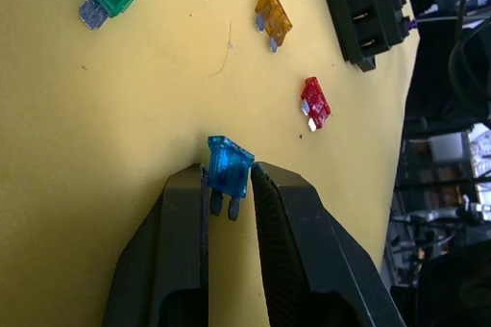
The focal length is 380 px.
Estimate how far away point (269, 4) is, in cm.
14.4
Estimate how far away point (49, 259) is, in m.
0.067
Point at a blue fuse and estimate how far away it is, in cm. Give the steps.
Location: (229, 169)
Endpoints: (231, 140), (231, 219)
Span in the image = 219 - 140 = 79 px
Physical span ~ 2.1 cm
Depth = focal length * physical span / span in the image = 380 * 2.1 / 79 = 10.1 cm
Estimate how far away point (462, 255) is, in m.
0.286
